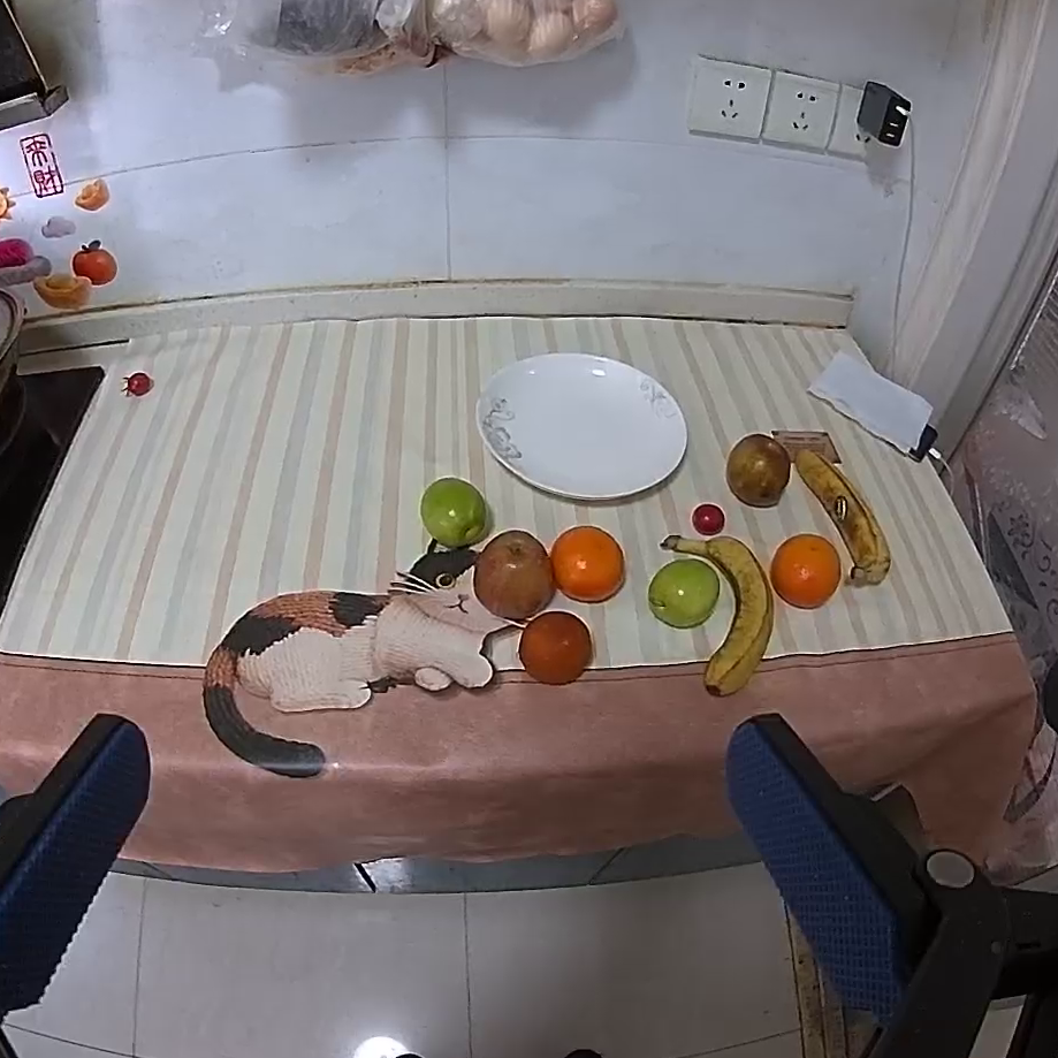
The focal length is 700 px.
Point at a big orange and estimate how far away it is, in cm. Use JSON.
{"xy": [586, 558], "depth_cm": 54.1}
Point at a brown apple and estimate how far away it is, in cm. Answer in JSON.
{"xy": [516, 585], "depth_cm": 52.5}
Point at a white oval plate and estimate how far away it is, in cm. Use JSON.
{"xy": [579, 424], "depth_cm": 69.4}
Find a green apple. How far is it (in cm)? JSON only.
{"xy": [682, 595], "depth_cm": 51.7}
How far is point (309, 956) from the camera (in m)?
1.009
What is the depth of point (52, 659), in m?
0.537
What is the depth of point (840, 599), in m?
0.550
